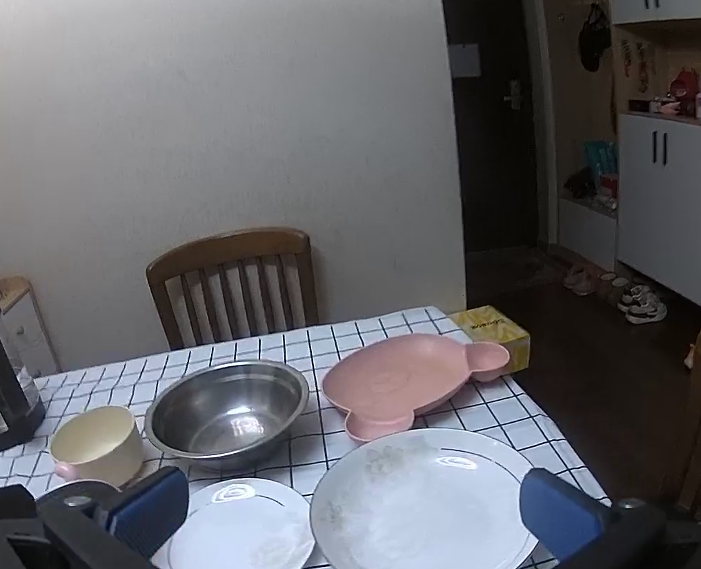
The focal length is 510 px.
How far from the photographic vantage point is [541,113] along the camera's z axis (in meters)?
2.920

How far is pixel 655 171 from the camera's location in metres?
2.055

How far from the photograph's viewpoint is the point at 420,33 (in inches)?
50.65

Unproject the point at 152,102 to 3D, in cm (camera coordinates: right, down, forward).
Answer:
(-51.9, -49.4, 123.2)

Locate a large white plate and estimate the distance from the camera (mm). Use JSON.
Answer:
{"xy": [423, 510], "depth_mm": 428}

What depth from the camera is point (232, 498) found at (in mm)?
466

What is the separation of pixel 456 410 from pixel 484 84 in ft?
9.100

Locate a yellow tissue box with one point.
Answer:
(495,334)

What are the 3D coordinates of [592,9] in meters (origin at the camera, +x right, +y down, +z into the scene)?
(1.445, -1.739, 2.573)

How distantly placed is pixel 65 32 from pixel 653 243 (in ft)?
8.208

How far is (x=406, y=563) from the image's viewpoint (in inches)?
14.66

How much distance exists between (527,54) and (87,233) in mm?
2720

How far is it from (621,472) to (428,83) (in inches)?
50.48

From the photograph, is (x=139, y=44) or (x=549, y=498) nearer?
(x=549, y=498)

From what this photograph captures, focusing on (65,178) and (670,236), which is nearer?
(65,178)

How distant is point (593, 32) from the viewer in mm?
2579

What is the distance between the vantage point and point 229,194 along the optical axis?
4.434 feet

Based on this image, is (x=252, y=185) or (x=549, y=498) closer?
(x=549, y=498)

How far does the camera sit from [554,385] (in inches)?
72.77
